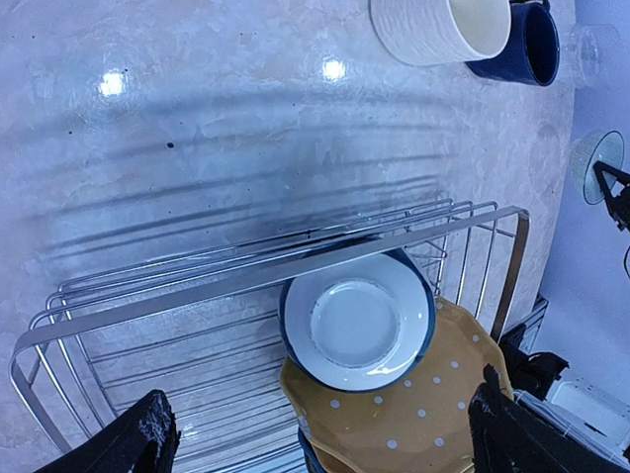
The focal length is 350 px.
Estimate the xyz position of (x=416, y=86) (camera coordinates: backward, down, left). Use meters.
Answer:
(-0.310, -0.146, -0.099)

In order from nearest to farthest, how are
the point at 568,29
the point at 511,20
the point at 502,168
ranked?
the point at 511,20 < the point at 568,29 < the point at 502,168

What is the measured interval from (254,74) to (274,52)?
2.3 centimetres

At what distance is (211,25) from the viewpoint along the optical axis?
20.8cm

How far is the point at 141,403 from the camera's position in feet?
0.27

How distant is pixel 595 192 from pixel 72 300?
62.4 cm

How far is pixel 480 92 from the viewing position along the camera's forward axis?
1.167ft

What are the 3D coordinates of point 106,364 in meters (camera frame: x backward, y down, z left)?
(-0.252, 0.111, 0.181)

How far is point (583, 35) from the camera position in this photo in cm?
27.3

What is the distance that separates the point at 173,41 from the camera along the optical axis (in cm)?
20.0

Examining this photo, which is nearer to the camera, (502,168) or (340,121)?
(340,121)

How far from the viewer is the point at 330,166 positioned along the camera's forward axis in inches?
11.64

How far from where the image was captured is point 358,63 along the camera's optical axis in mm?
273

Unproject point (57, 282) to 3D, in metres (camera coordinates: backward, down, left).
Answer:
(-0.213, 0.035, 0.194)

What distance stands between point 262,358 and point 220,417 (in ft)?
0.29

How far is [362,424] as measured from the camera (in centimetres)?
22.7

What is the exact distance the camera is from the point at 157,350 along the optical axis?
27.3cm

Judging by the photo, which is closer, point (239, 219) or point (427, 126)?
point (239, 219)

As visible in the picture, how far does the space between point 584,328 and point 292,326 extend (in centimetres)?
76.0

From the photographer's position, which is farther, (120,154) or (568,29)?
(568,29)

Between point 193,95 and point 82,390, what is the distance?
269 millimetres

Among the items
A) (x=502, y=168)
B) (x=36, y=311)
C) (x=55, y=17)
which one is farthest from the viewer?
(x=502, y=168)

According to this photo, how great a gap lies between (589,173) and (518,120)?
0.13m
